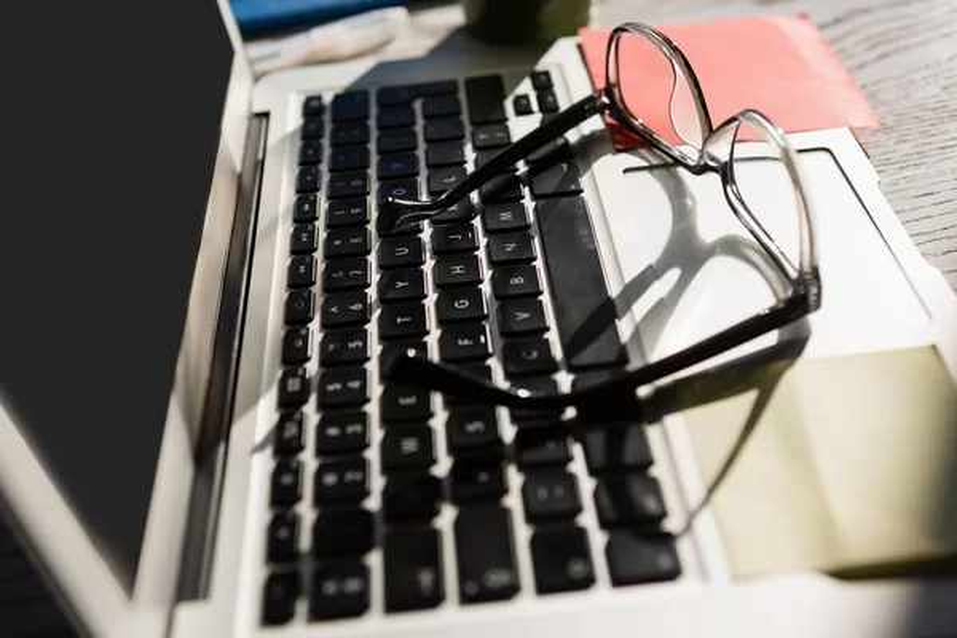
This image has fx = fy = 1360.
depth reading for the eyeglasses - 49 centimeters
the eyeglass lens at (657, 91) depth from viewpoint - 52 centimeters
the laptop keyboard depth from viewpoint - 44 centimeters
